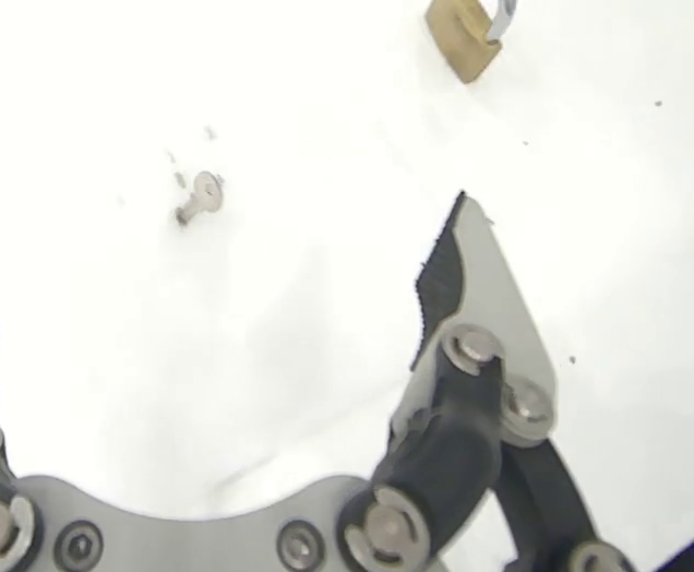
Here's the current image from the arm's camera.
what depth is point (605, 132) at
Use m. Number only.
0.285
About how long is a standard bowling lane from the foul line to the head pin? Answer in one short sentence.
It is about 18.3 metres (60 feet) long.
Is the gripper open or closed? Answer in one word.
Open
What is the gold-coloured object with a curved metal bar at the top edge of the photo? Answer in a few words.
A brass padlock
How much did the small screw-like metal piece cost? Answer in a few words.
Can't tell from the photo
